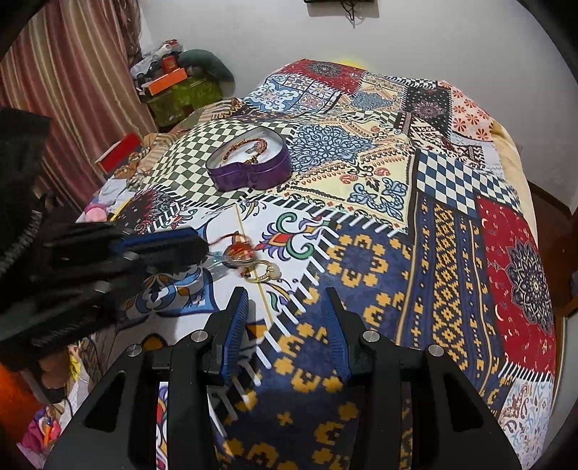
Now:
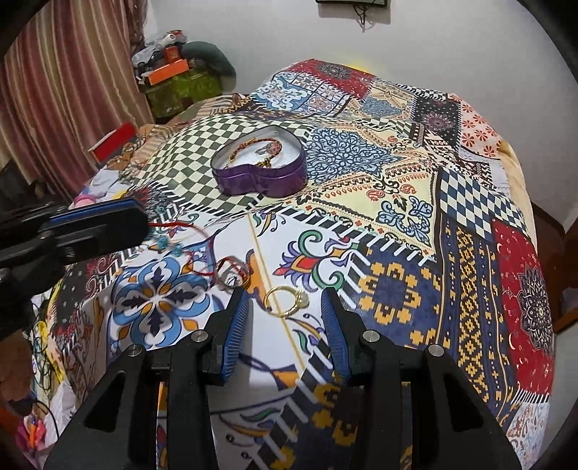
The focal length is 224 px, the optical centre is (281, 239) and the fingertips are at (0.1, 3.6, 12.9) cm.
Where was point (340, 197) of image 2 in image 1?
[315, 183]
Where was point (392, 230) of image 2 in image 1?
[362, 208]
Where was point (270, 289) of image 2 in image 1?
[250, 261]
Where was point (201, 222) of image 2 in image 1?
[198, 215]
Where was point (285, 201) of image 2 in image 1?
[267, 191]
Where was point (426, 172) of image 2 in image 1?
[402, 156]
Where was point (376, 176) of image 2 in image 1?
[351, 163]
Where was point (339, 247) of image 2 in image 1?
[311, 225]
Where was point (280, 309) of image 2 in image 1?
[257, 275]
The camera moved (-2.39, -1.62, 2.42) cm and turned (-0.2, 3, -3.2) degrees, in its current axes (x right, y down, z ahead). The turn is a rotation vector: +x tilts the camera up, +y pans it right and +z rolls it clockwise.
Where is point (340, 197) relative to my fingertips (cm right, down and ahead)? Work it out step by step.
Match in image 1: (315, 183)
Lens distortion: small
Corrected for the turn = (315, 183) rotated by (0.2, -3, 3.2) degrees = (306, 184)
Parallax in x = 306 - 340 = -34 px
Pixels from centre = 306 - 281 = 25 px
Depth = (focal length × move right - pixels from centre × move ahead) / parallax = (224 × (-2.39) - 25 × 2.42) / (-34) = (-535.36 - 60.5) / (-34) = -595.86 / (-34) = 17.5 cm
Right of the camera ≈ 4.8 cm
Down from the camera ≈ -3.4 cm
From the fingertips = (right, down, depth) - fingertips = (4.8, -3.4, 17.5) - (0.1, 3.6, 12.9) = (4.7, -7.0, 4.6) cm
Between the fingers? no
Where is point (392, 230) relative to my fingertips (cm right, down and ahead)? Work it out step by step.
Match in image 1: (362, 208)
Lens distortion: too large to triangulate
Depth ≈ 15.1 cm
Right of the camera ≈ 8.3 cm
Down from the camera ≈ -0.6 cm
From the fingertips = (right, down, depth) - fingertips = (8.3, -0.6, 15.1) - (0.1, 3.6, 12.9) = (8.2, -4.2, 2.2) cm
Between the fingers? no
